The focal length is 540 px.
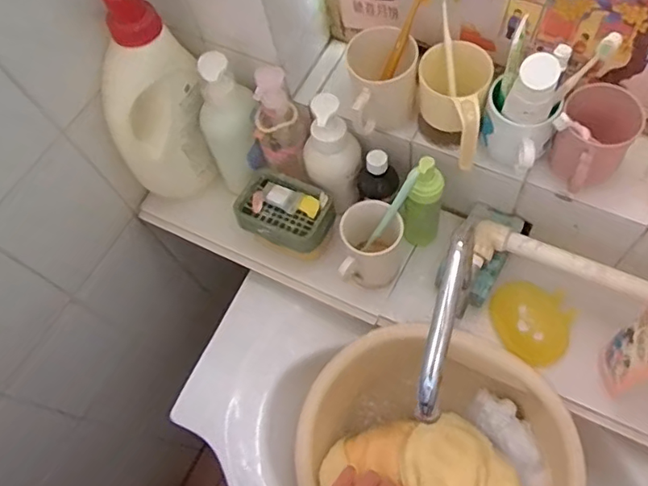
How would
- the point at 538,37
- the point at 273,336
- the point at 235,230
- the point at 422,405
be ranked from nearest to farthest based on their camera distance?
the point at 422,405 < the point at 538,37 < the point at 273,336 < the point at 235,230

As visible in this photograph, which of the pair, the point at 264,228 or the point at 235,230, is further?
the point at 235,230

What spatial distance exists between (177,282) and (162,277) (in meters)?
0.040

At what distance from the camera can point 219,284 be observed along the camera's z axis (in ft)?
3.549

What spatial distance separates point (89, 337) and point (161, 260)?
0.164 metres

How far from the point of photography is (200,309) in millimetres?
1072

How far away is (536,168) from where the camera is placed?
623 mm

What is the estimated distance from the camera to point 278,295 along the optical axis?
776mm

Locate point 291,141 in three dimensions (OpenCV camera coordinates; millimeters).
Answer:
(-43, -137, 730)

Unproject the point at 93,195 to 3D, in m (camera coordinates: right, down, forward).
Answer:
(-0.311, -0.064, 0.759)

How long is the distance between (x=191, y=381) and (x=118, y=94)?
37.6cm

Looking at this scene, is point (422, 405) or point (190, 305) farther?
point (190, 305)

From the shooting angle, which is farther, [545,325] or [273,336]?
[273,336]

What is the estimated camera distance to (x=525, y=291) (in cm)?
67.4

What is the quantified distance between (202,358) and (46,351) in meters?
0.236

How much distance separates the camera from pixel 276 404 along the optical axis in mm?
710

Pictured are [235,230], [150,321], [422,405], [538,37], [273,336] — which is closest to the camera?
[422,405]

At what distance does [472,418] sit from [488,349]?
0.113m

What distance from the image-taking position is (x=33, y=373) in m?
0.789

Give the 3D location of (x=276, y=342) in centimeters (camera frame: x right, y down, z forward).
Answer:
(-6.4, 13.9, 75.5)

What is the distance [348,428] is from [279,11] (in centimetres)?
52.8

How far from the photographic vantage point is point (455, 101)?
585 millimetres

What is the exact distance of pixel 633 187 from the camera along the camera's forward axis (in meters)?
0.608
